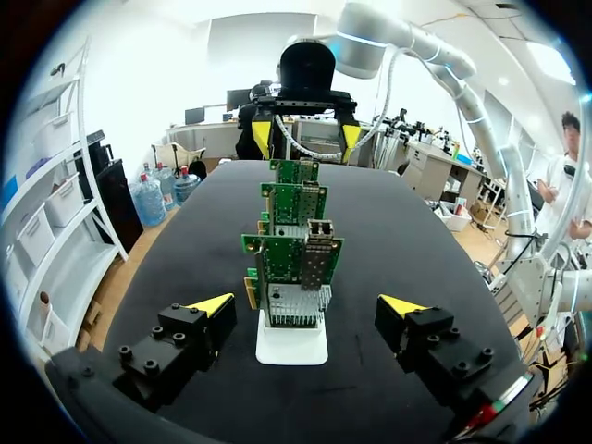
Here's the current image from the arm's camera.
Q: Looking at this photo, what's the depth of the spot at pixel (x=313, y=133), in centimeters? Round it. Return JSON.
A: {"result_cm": 268}
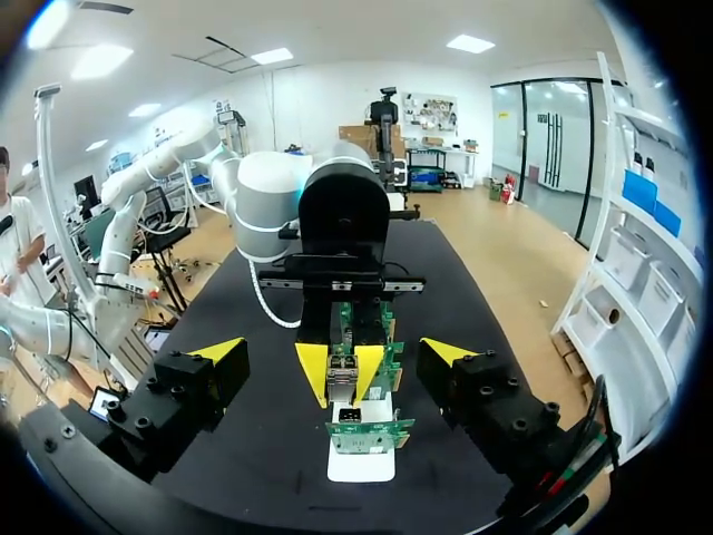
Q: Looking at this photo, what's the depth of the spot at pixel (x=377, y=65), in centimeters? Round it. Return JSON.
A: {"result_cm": 300}
